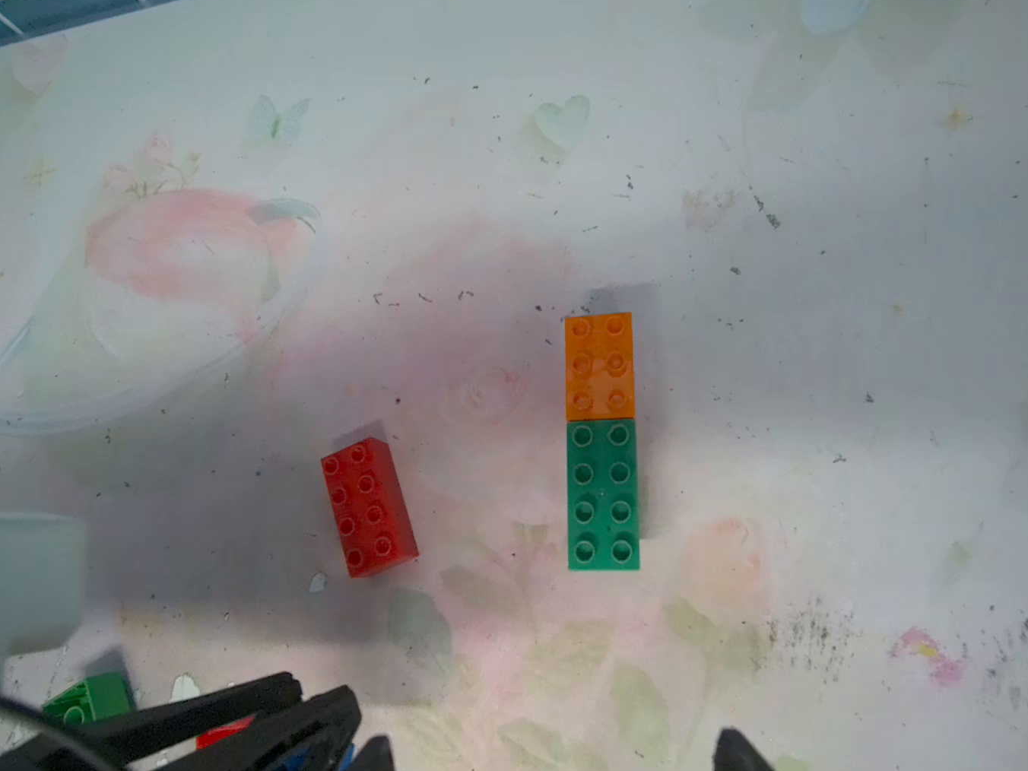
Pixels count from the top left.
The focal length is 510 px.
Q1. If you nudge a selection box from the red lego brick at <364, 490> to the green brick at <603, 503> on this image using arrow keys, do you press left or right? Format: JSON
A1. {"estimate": "right"}

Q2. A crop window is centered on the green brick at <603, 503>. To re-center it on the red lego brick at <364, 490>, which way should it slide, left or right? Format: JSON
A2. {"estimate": "left"}

